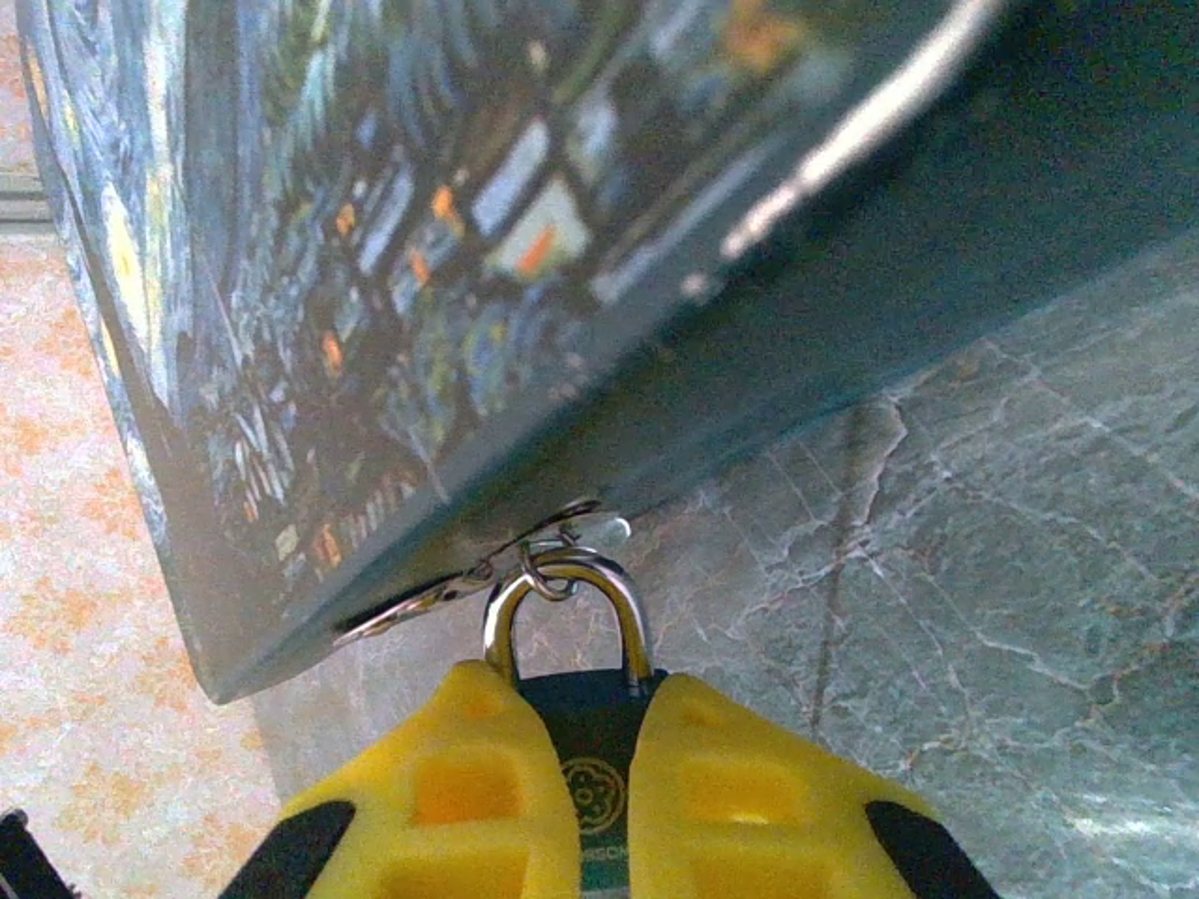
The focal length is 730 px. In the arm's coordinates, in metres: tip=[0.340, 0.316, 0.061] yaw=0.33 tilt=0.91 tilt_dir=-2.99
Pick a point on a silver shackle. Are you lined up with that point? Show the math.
Silver shackle: at (568, 562)
Spot straight below the gripper: (811, 611)
Error right in the picture: about -0.007 m
Error up in the picture: about 0.020 m
Picture right, in the arm's axes = (cos(yaw), sin(yaw)) = (cos(0.33), sin(0.33)) = (0.946, 0.324)
Picture up, in the arm's axes = (-sin(yaw), cos(yaw)) = (-0.324, 0.946)
Move = error right * picture right + error up * picture up = -0.007 * (0.946, 0.324) + 0.020 * (-0.324, 0.946) = (-0.013, 0.017) m
Goal = tip + move = (0.340, 0.316) + (-0.013, 0.017) = (0.327, 0.333) m
Length of the move = sqrt((-0.013)^2 + 0.017^2) = 0.021 m
Lined up (within 0.02 m)? 0.021 >= 0.02, so no
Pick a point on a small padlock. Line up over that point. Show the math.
Small padlock: at (592, 710)
Spot straight below the gripper: (811, 611)
Error right in the picture: about 0.005 m, ignoring height (the point only appears left of the landing spot because of the viewpoint)
Error up in the picture: about 0.008 m, ignoring height (the point only appears below the landing spot because of the viewpoint)
Picture right, in the arm's axes = (cos(yaw), sin(yaw)) = (cos(0.33), sin(0.33)) = (0.946, 0.324)
Picture up, in the arm's axes = (-sin(yaw), cos(yaw)) = (-0.324, 0.946)
Move = error right * picture right + error up * picture up = 0.005 * (0.946, 0.324) + 0.008 * (-0.324, 0.946) = (0.002, 0.009) m
Goal = tip + move = (0.340, 0.316) + (0.002, 0.009) = (0.342, 0.325) m
Length of the move = sqrt(0.002^2 + 0.009^2) = 0.009 m
Lined up to begin with (within 0.02 m)? 0.009 < 0.02, so yes
